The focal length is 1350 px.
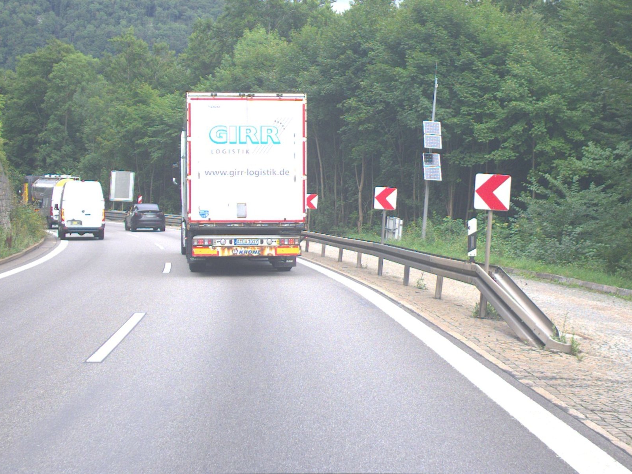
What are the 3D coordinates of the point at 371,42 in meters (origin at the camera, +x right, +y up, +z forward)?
(3.23, 11.23, 78.34)

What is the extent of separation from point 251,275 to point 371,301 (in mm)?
8285

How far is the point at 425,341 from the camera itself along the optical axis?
15546 millimetres

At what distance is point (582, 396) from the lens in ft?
37.3

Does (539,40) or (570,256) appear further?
(539,40)

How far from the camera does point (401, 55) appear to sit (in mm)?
70624

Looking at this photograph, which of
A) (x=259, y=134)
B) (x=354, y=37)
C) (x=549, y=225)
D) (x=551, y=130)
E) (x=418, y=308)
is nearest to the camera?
(x=418, y=308)

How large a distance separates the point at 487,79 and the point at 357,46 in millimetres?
13321

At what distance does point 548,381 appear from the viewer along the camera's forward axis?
40.5 ft

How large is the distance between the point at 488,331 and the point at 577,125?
166 feet

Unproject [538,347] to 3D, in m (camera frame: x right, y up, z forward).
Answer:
(2.52, -1.25, 15.34)

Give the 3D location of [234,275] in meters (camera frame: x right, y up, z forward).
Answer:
(-1.78, -0.83, 29.40)

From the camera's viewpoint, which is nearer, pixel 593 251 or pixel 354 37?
pixel 593 251

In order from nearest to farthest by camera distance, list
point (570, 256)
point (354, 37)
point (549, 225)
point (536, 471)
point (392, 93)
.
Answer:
point (536, 471)
point (570, 256)
point (549, 225)
point (392, 93)
point (354, 37)

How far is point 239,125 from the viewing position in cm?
2805

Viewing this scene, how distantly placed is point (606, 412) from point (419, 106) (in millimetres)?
57951

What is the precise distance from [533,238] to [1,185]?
21.2 m

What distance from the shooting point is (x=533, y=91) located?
6504 centimetres

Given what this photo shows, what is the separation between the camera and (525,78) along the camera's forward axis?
216 feet

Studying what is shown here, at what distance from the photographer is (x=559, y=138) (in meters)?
65.2

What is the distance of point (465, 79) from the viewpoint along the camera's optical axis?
68.2 m

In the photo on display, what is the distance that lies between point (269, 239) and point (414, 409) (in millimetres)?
18140

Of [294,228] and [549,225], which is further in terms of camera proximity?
[549,225]
